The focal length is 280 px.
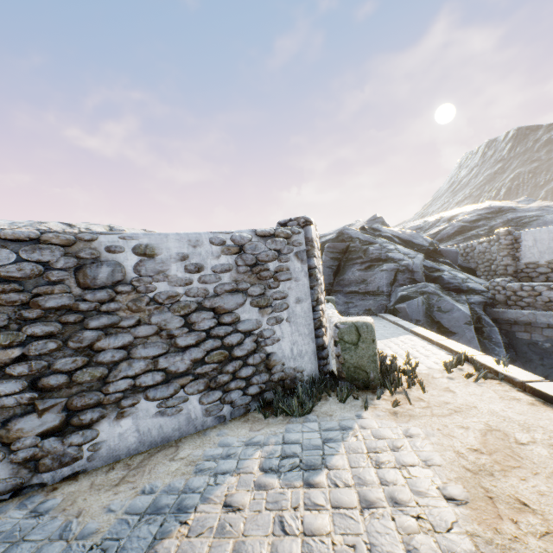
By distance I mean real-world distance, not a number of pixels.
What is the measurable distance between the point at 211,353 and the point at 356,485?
247 cm

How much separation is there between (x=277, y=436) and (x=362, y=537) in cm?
165

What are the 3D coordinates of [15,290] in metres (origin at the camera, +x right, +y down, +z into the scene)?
(-2.97, 0.16, 3.15)

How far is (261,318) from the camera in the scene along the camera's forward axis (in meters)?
4.64

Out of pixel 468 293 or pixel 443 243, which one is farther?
pixel 443 243

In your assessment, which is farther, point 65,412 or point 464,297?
point 464,297

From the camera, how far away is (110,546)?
90.7 inches

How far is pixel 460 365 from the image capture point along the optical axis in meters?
5.46

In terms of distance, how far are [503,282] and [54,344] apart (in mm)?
13981

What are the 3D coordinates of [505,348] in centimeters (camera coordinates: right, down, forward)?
(876, 276, 1059)

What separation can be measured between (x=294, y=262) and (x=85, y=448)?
390 centimetres

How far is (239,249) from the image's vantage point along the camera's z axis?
4.53m

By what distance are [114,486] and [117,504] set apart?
1.03ft

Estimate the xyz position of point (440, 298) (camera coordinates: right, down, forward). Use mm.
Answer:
(6620, 891, 11180)

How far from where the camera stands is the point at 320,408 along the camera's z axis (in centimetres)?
433

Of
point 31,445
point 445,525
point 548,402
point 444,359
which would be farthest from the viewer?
point 444,359

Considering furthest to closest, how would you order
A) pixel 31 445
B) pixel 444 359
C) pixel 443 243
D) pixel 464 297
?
pixel 443 243 > pixel 464 297 > pixel 444 359 > pixel 31 445

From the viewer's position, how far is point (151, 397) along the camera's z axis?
12.3ft

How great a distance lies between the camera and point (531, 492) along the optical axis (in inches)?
94.6

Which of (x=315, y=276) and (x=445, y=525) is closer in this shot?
(x=445, y=525)

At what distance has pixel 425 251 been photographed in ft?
46.1

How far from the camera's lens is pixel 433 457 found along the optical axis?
2961mm

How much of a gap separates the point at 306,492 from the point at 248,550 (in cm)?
72
